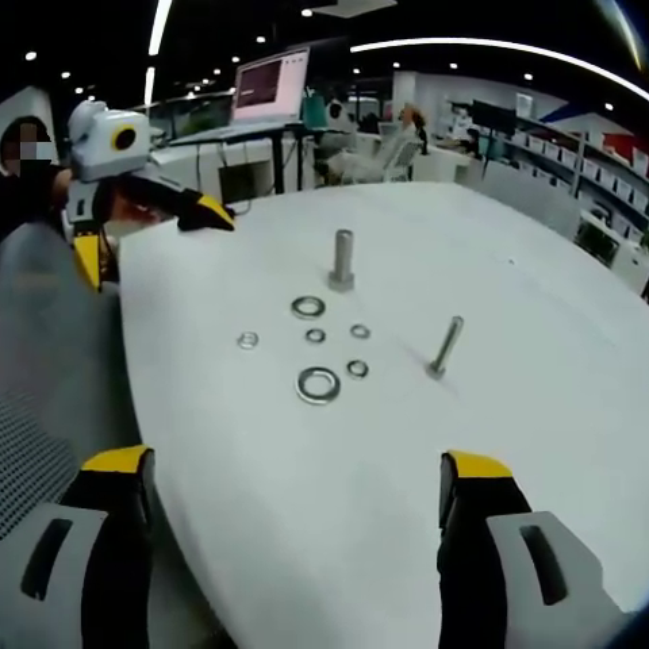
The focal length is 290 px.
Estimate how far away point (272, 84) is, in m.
0.623
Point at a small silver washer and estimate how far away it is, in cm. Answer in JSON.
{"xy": [311, 372], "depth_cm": 23.3}
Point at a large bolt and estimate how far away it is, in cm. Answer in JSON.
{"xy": [342, 280], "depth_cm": 31.1}
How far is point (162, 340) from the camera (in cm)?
26.9
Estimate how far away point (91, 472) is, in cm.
7.5
